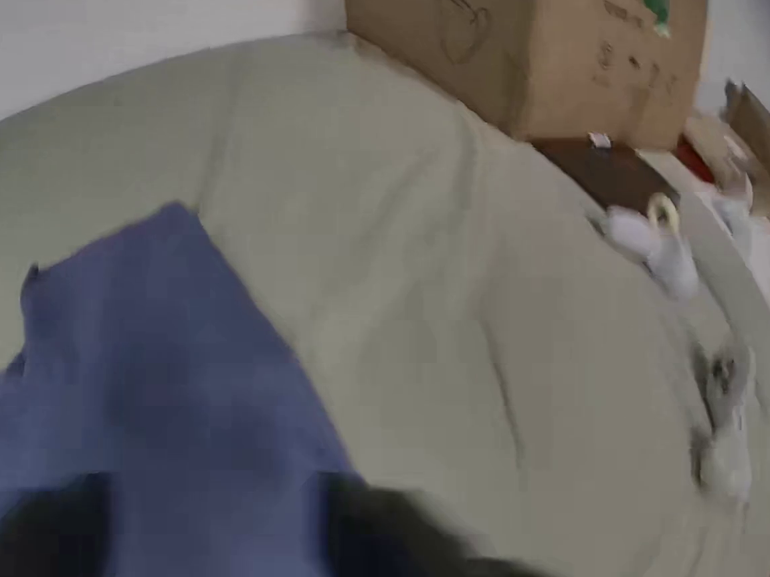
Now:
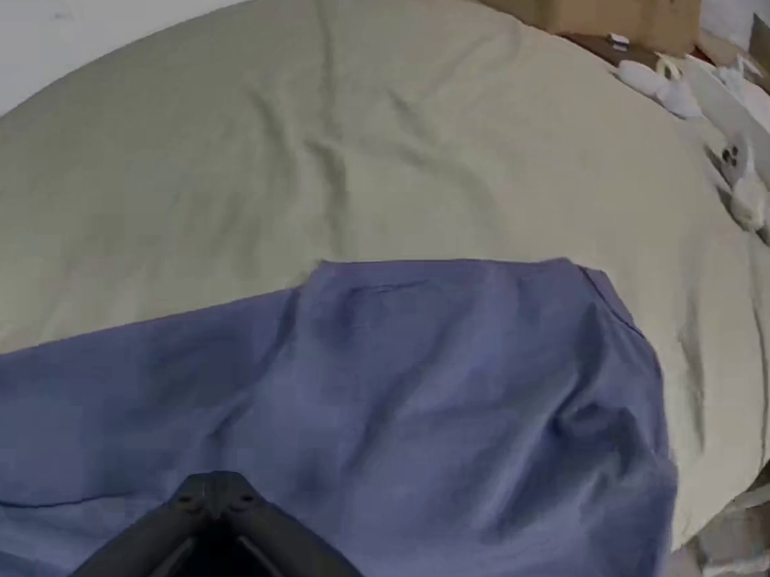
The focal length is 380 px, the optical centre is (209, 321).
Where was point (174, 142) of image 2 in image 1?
[6, 338]
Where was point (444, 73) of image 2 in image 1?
[356, 248]
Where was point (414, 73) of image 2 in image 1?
[313, 248]
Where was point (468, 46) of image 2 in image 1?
[403, 179]
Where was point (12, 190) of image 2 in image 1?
out of view
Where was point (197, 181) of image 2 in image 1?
[13, 431]
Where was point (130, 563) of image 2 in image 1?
on the gripper
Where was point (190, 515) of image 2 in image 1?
on the gripper
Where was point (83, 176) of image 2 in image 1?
out of view
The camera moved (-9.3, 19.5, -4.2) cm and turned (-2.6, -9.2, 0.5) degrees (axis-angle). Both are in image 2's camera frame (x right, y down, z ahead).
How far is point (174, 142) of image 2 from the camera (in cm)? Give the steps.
In image 1: (6, 338)
Lens distortion: too large to triangulate
Estimated depth ≈ 37.9 cm
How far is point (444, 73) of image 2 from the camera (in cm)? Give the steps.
In image 1: (356, 248)
Lens distortion: too large to triangulate
Estimated depth ≈ 30.0 cm
